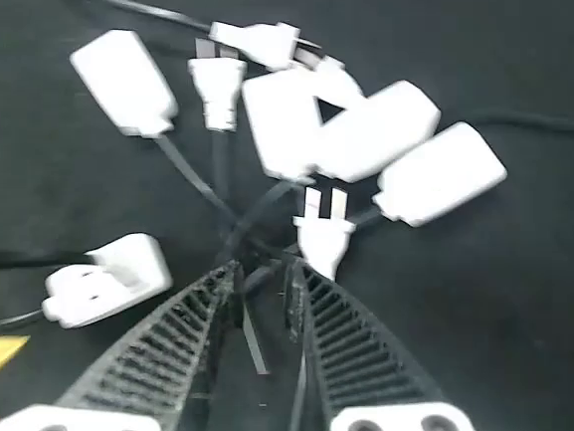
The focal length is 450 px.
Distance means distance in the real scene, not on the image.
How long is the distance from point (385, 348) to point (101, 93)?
0.679 ft

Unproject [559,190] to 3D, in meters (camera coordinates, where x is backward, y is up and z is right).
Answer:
(-0.229, 0.012, 0.135)

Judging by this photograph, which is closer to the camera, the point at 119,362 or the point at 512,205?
the point at 119,362

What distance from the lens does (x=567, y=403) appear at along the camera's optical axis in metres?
0.207

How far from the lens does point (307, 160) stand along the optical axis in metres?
0.223

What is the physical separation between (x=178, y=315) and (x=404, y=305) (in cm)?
14.2

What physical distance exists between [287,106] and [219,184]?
0.055m

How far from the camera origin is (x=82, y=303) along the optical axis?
20.8cm

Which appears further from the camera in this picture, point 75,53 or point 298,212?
point 75,53

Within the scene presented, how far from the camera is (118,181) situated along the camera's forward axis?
0.243 meters

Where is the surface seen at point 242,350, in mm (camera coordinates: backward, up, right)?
(-221, -66, -22)

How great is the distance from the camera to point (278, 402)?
0.215 meters

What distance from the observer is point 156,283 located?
0.208 meters

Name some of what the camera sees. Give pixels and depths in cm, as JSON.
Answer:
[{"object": "loose plug", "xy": [322, 237], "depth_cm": 21.3}]

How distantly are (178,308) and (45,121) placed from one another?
19.8 centimetres

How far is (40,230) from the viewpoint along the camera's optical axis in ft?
0.788

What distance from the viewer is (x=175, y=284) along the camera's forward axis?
229 millimetres

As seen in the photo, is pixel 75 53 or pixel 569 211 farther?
pixel 75 53
